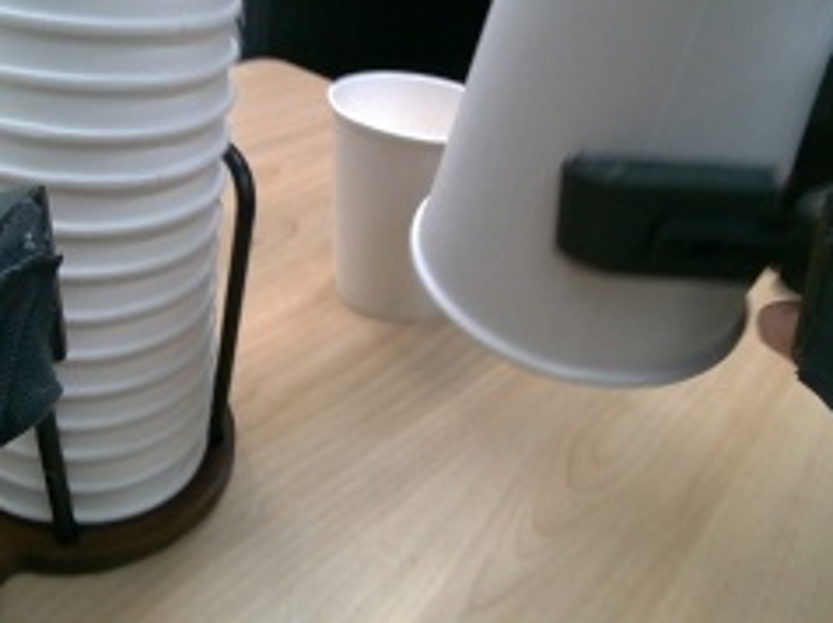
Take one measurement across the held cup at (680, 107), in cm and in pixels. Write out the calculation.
Actual size ≈ 6.8 cm
Endpoints: (482, 41), (797, 146)
Size in pixels = √((797 − 482)² + (146 − 41)²) = 332 px
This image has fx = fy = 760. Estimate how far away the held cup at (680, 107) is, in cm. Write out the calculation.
Depth = focal length × actual size / size in pixels = 760 × 6.8 / 332 = 15.6 cm
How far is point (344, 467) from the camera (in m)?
0.304
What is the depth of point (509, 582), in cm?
26.5
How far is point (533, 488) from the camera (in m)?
0.305
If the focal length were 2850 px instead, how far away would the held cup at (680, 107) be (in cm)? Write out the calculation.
Depth = focal length × actual size / size in pixels = 2850 × 6.8 / 332 = 58.4 cm
